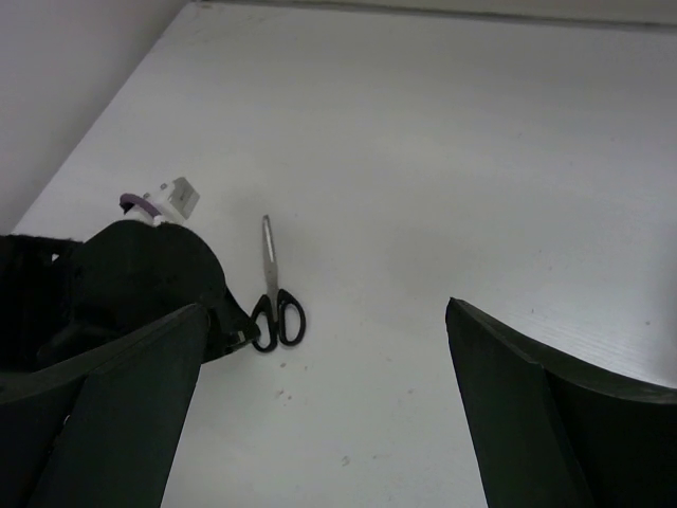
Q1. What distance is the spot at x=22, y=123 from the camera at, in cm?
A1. 64.6 centimetres.

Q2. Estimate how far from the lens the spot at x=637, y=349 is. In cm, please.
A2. Roughly 33.3 centimetres.

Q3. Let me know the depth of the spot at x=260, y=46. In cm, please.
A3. Approximately 64.5 centimetres.

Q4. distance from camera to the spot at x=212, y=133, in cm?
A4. That's 59.5 centimetres.

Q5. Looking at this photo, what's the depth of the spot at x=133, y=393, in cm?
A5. It's roughly 9.7 centimetres from the lens.

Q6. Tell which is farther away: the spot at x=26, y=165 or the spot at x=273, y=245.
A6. The spot at x=26, y=165.

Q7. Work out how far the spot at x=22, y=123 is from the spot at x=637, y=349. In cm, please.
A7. Approximately 84.9 centimetres.

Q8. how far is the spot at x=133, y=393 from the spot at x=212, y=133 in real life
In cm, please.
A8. It's about 55.6 centimetres.

